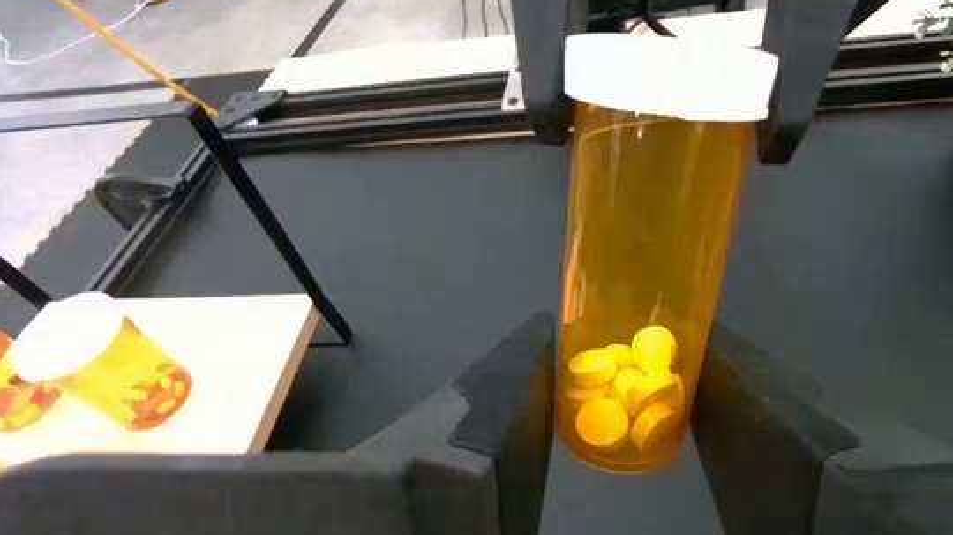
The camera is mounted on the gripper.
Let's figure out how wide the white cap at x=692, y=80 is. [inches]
0.4 inches.
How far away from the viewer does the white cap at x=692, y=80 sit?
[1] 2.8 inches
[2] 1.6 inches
1
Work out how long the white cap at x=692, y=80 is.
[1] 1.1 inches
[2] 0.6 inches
1
